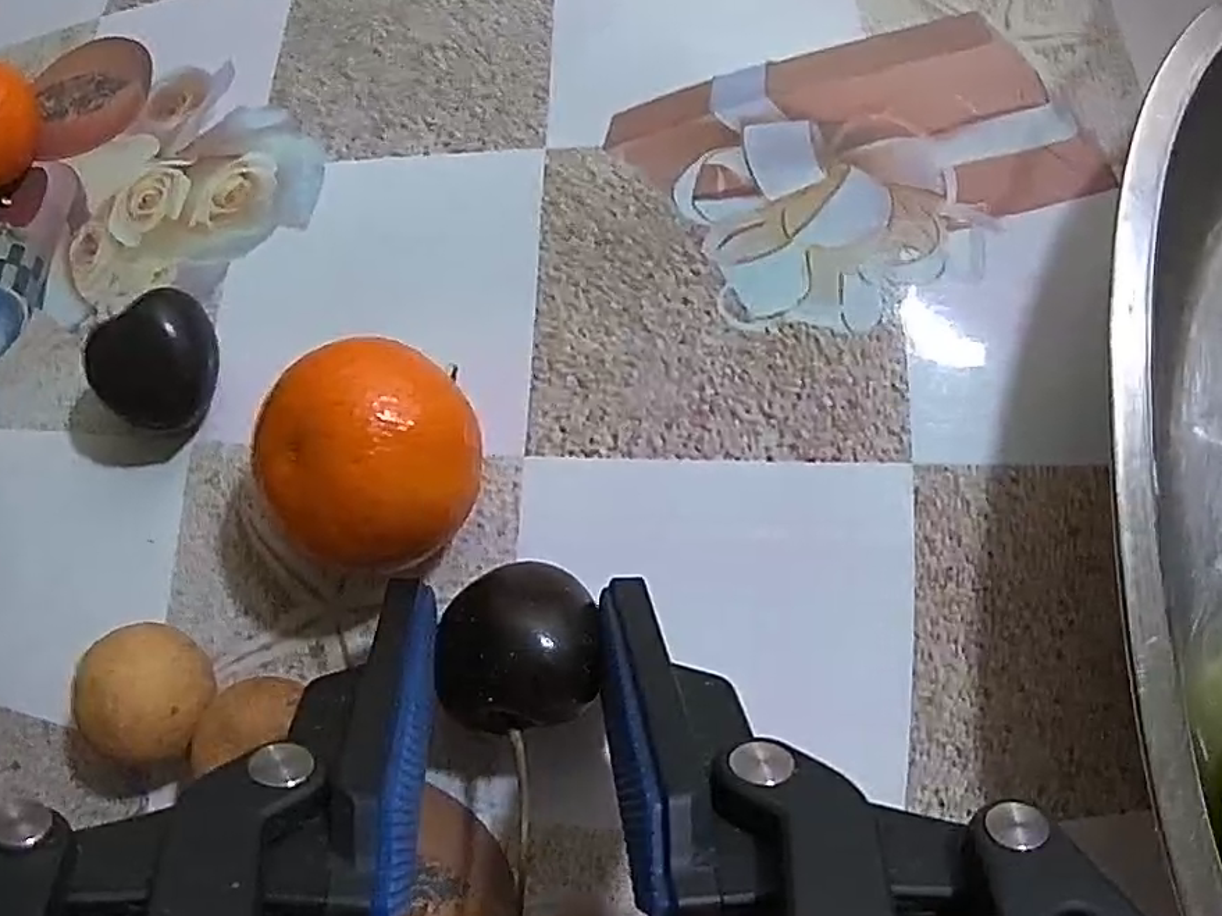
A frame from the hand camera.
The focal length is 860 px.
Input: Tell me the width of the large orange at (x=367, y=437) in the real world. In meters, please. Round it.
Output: around 0.03 meters
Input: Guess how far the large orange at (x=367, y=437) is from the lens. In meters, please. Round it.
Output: around 0.12 meters
